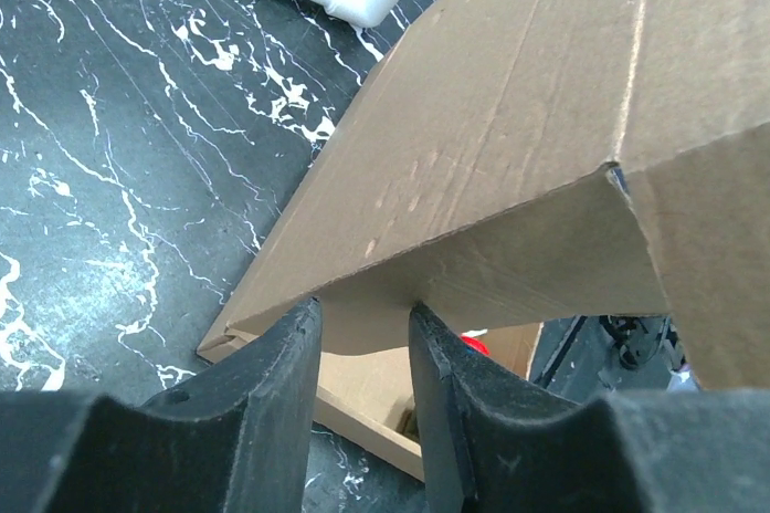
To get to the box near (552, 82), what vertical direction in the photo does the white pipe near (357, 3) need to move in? Down.
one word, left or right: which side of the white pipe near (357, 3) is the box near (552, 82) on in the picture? Right.
